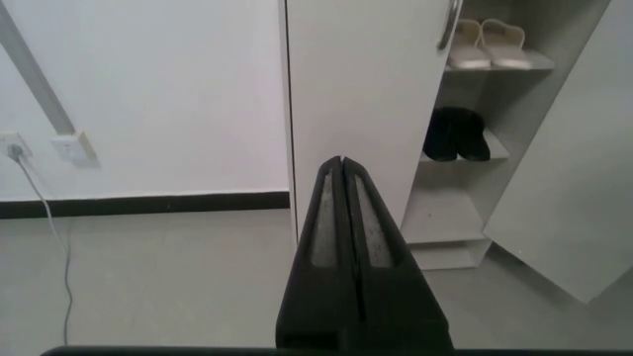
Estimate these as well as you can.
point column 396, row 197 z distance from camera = 728 mm
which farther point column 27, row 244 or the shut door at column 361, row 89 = point column 27, row 244
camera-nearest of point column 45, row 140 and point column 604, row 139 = point column 604, row 139
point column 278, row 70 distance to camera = 807 mm
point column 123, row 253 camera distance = 985 mm
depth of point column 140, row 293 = 900 mm
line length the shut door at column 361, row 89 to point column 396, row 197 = 285 mm
